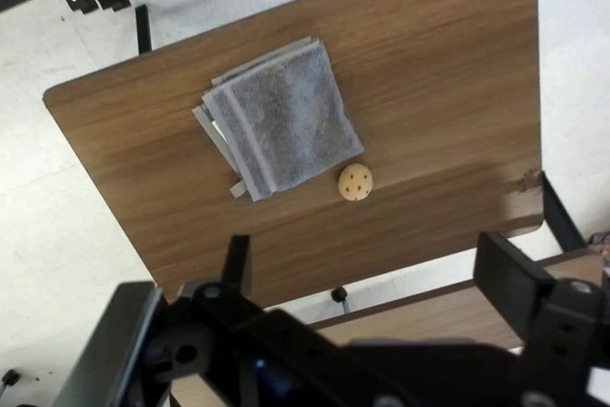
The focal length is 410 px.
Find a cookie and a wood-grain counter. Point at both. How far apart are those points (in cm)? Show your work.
Cookie: pixel (355, 181), depth ≈ 57.9 cm
Wood-grain counter: pixel (431, 112), depth ≈ 56.7 cm
Gap in the image plane ≈ 13.9 cm
Depth gap = 57.9 - 56.7 = 1.2 cm
Distance = sqrt(gap in the image plane^2 + depth gap^2) = sqrt(13.9^2 + 1.2^2) = 14.0 cm
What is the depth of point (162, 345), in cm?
10.9
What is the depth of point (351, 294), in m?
1.672
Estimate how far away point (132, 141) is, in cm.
56.4
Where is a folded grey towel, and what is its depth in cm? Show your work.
Position in the image: (290, 119)
Edges: (255, 59), (308, 179)
Apparent span = sqrt((308 - 255)^2 + (179 - 59)^2) = 131 px
Actual span ≈ 17.5 cm
Distance from the camera = focal length * actual span / apparent span = 410 * 17.5 / 131 = 54.8 cm
